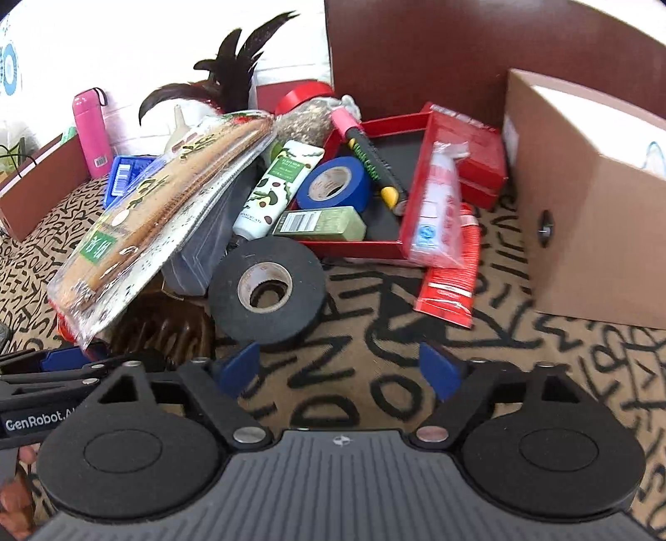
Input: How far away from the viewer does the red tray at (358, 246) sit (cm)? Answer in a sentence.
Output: From where the picture was taken, the red tray at (358, 246) is about 18.9 cm away.
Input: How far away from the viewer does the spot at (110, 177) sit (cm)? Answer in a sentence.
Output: From where the picture was taken, the spot at (110, 177) is about 21.6 cm away.
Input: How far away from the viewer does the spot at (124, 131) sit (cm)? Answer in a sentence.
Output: From where the picture was taken, the spot at (124, 131) is about 48.7 cm away.
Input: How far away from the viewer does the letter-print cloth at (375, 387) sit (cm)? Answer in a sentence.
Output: From where the picture was taken, the letter-print cloth at (375, 387) is about 16.1 cm away.
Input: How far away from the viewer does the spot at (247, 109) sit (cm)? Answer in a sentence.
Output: From where the picture was taken, the spot at (247, 109) is about 39.8 cm away.
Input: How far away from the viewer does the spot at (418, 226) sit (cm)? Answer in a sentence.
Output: From where the picture was taken, the spot at (418, 226) is about 19.9 cm away.
